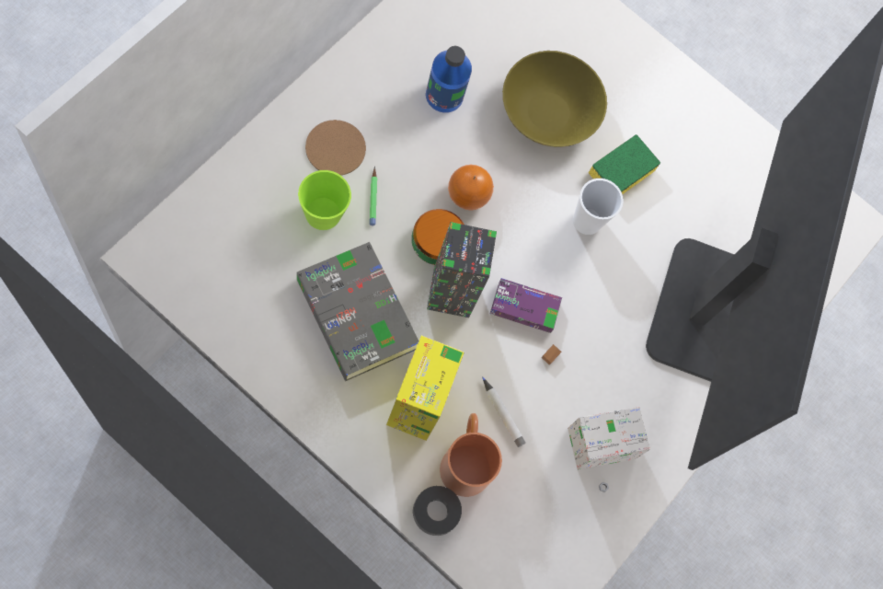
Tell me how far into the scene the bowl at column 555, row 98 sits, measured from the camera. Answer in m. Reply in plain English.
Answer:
Its depth is about 2.00m.
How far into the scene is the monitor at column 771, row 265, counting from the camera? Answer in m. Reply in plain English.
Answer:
1.64m from the camera.
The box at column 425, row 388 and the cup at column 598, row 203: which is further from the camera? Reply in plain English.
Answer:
The cup is further.
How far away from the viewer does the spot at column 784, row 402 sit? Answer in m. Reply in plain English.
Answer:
About 1.38m from the camera.
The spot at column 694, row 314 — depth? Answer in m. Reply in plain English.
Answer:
That's 1.87m.
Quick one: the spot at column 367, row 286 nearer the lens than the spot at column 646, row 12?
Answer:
yep
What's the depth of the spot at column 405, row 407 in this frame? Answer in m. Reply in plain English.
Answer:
It's 1.65m away.
